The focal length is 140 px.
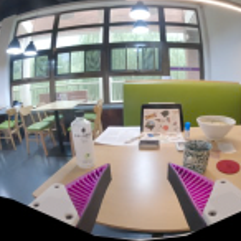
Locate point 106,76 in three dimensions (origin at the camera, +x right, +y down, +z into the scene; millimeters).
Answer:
(-331, -963, 3106)

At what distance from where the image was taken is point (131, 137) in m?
0.747

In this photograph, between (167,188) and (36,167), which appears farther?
(36,167)

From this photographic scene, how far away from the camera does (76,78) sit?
312.2cm

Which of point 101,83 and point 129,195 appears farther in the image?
point 101,83

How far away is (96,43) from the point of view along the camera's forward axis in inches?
115.30

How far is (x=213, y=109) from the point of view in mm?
1244

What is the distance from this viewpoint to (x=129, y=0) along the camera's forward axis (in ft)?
8.189

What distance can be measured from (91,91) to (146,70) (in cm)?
132.7

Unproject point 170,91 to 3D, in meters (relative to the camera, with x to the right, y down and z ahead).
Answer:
(0.480, -0.277, 1.309)

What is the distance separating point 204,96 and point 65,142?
2.560 m

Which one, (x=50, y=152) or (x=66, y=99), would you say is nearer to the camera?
(x=50, y=152)

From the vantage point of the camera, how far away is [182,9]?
2.551 metres

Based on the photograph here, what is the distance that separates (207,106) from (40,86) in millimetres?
3454

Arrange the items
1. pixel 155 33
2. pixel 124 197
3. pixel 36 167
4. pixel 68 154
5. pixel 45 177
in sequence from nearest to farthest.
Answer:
pixel 124 197 < pixel 45 177 < pixel 36 167 < pixel 68 154 < pixel 155 33

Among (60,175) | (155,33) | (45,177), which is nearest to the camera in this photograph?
(60,175)

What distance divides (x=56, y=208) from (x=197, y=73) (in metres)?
3.664

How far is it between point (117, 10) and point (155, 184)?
11.958 ft

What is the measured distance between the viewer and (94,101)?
10.505 ft

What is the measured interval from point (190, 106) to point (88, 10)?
10.713 ft

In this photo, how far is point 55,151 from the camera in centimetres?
238.3

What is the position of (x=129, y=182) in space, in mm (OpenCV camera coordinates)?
(22, 183, 397)

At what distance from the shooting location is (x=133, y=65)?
305.6cm
